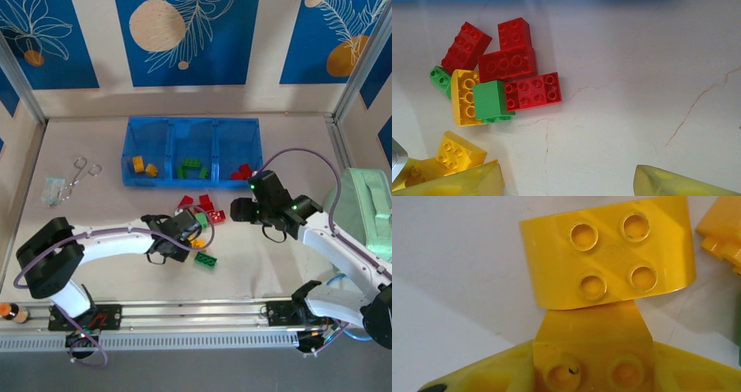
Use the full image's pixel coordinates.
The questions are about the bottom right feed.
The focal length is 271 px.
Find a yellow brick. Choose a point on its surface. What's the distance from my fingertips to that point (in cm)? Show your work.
Where the fingertips would meet: pixel (595, 354), depth: about 9.4 cm
Yellow brick: pixel (591, 376), depth: about 7.1 cm
Ahead = object depth - fingertip depth = 7.1 - 9.4 = -2.3 cm
Right of the fingertips: about -0.2 cm
Down from the fingertips: about -0.2 cm
Total distance = sqrt(ahead^2 + right^2 + down^2) = sqrt((-2.3)^2 + (-0.2)^2 + (-0.2)^2) = 2.3 cm
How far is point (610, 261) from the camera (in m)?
0.085
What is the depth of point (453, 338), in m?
0.111
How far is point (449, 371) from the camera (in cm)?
11.3
